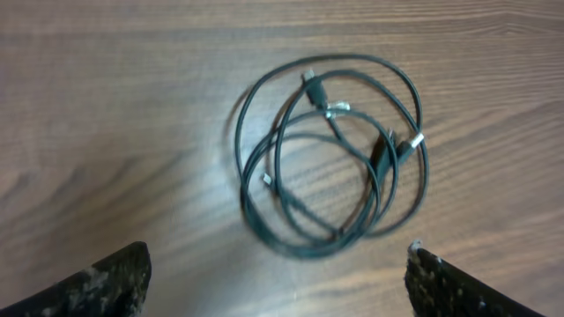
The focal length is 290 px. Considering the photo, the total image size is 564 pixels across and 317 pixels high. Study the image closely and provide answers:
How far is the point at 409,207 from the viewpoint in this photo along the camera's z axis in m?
0.257

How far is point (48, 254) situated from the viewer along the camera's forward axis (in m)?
0.179

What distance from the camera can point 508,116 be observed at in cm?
30.0

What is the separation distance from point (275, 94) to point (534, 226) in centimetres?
30.8

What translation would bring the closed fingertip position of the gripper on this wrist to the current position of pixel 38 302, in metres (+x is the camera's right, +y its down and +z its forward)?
(-0.048, -0.005, -0.038)

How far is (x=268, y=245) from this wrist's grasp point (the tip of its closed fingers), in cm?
12.8

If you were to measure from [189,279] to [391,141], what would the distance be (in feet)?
0.626

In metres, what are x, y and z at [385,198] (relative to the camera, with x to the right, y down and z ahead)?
(0.090, 0.035, 0.251)

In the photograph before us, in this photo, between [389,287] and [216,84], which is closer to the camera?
[216,84]

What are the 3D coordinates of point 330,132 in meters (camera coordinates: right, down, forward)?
(0.040, -0.022, 0.240)

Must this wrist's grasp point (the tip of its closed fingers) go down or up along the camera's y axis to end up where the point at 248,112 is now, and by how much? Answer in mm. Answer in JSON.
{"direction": "up", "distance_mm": 70}

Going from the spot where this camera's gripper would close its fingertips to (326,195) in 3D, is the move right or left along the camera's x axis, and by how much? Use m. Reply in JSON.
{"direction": "right", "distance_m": 0.037}

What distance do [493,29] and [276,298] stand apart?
13.61 inches

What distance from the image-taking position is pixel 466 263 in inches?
10.71

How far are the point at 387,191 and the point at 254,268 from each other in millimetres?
131

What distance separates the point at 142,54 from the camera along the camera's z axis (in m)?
0.202

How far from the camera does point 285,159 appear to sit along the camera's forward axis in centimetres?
22.7

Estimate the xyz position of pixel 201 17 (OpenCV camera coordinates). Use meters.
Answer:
(-0.062, -0.107, 0.215)

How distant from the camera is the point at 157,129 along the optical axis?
0.661 ft

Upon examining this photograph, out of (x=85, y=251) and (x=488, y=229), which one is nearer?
(x=85, y=251)

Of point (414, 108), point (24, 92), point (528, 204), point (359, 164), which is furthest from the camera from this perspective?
point (528, 204)

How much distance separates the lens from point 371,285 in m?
0.242

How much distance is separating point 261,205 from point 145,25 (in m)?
0.156

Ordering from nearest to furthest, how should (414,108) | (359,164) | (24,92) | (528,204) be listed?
(24,92)
(359,164)
(414,108)
(528,204)

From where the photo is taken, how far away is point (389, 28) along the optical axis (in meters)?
0.263

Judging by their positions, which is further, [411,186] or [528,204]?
[528,204]
